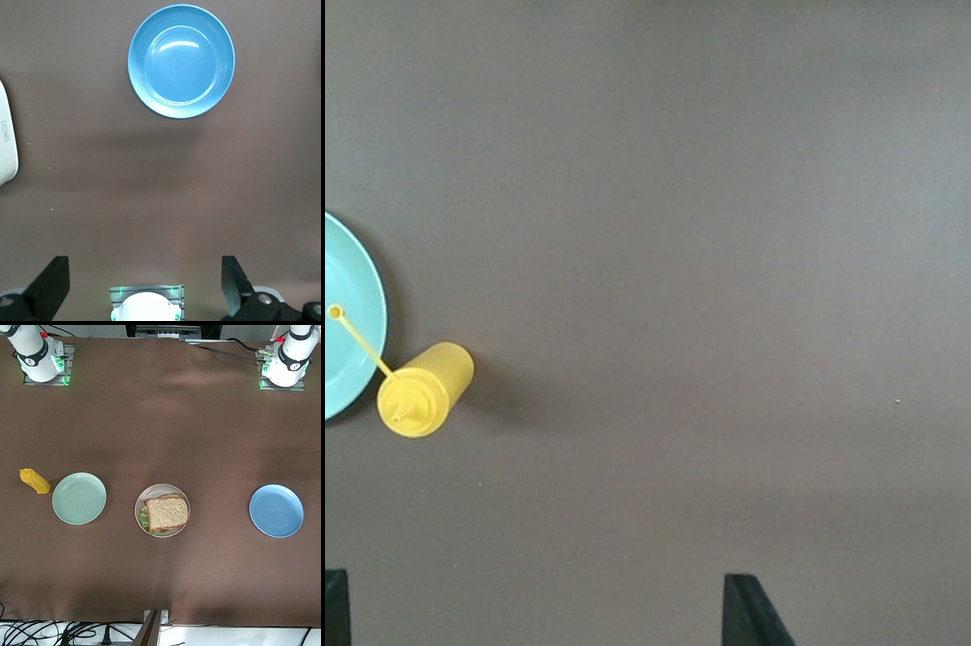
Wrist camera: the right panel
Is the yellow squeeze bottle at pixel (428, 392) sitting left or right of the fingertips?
left
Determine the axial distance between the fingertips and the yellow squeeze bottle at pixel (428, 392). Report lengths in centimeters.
25.4
